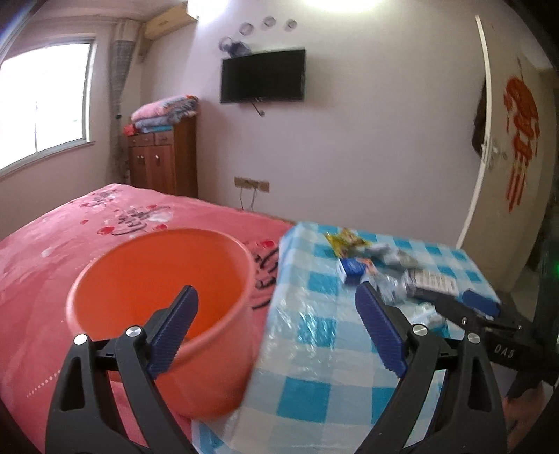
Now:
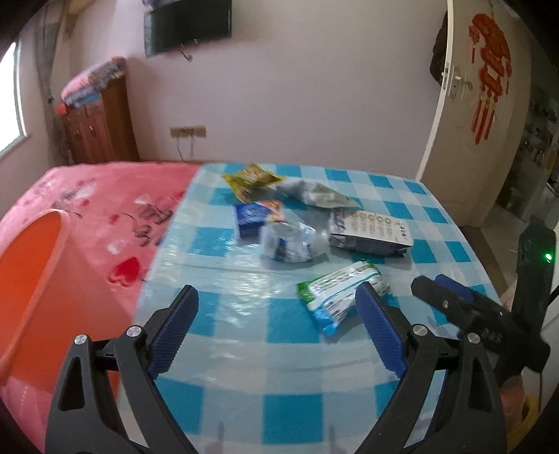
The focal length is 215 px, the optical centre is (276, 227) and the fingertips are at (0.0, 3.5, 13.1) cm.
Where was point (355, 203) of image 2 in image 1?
[421, 265]
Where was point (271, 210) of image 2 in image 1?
[367, 265]
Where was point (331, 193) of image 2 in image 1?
[407, 257]
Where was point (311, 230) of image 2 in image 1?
[394, 281]
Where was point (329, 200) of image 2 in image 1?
[407, 261]
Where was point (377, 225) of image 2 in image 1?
[436, 280]
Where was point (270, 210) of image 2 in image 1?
[366, 265]
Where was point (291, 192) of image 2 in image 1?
[375, 254]
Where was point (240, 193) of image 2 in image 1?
[340, 250]
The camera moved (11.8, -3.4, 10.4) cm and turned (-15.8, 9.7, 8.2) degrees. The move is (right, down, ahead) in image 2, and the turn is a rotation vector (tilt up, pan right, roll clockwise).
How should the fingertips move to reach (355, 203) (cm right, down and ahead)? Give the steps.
Same point in image 1: (421, 265)
Lens distortion: too large to triangulate
Depth ≈ 32.7 cm
Right of the camera ≈ 12.6 cm
Down from the camera ≈ -4.0 cm
Offset = (right, down, depth) − fingertips = (12.6, -4.0, 32.7) − (0.0, 3.5, 13.1) = (12.6, -7.5, 19.6) cm
Between the fingers? no
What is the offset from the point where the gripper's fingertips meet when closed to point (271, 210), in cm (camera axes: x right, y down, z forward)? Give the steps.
Same point in image 1: (367, 265)
Lens distortion: too large to triangulate
Depth ≈ 31.5 cm
Right of the camera = (x − centre x) × depth / focal length = (271 − 276) × 31.5 / 215 = -0.7 cm
Down from the camera = (y − centre y) × depth / focal length = (210 − 227) × 31.5 / 215 = -2.5 cm
Offset = (right, down, depth) − fingertips = (-0.7, -2.5, 31.5) − (0.0, 3.5, 13.1) = (-0.7, -6.0, 18.4) cm
Between the fingers? no
